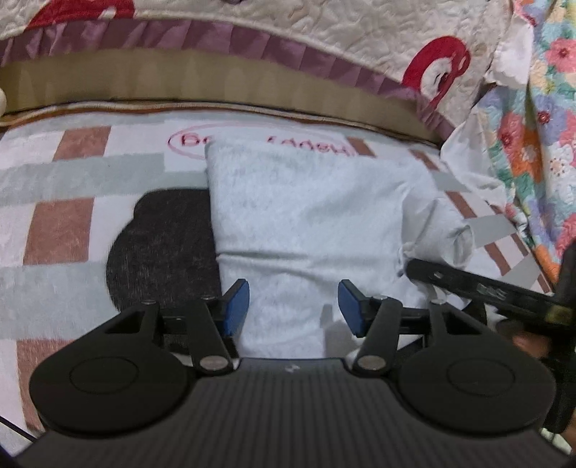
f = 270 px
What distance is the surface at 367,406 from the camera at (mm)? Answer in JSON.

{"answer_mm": 47}

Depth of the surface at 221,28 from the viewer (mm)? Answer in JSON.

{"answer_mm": 283}

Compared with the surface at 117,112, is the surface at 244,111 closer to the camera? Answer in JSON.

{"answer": false}

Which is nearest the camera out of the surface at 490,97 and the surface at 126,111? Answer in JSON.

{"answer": "surface at 126,111"}

